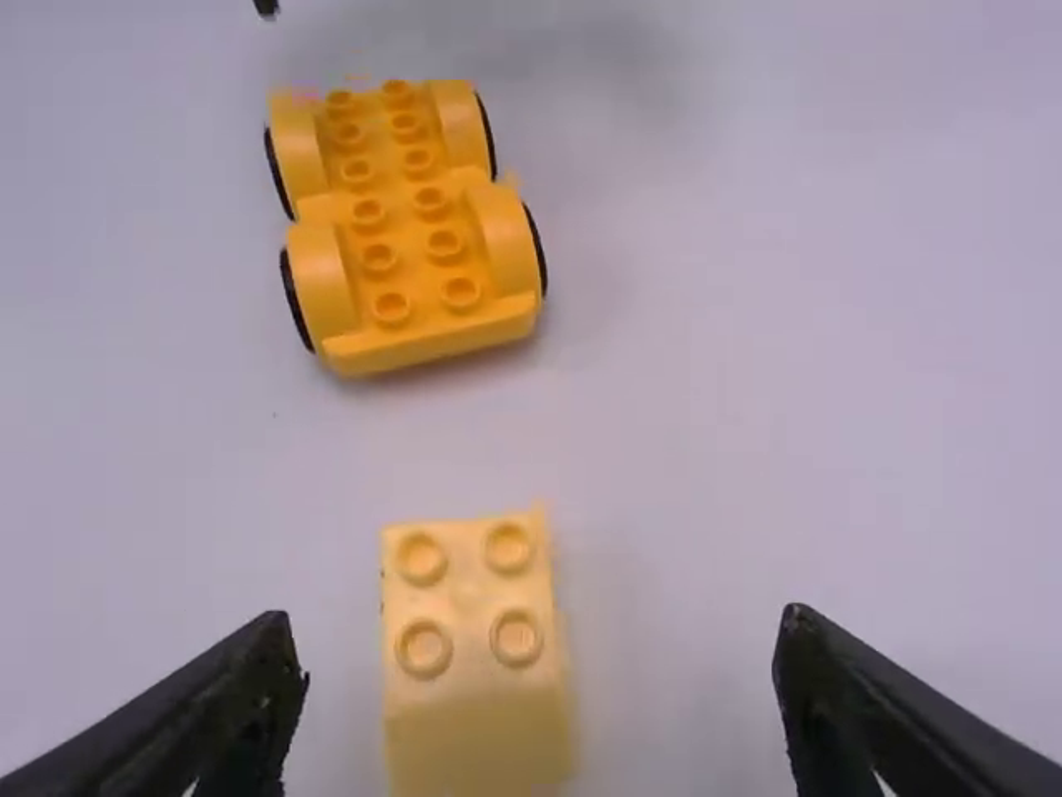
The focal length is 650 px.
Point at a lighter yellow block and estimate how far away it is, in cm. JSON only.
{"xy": [477, 698], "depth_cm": 11.0}
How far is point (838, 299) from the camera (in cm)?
18.4
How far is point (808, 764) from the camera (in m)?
0.085
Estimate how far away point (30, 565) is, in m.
0.141
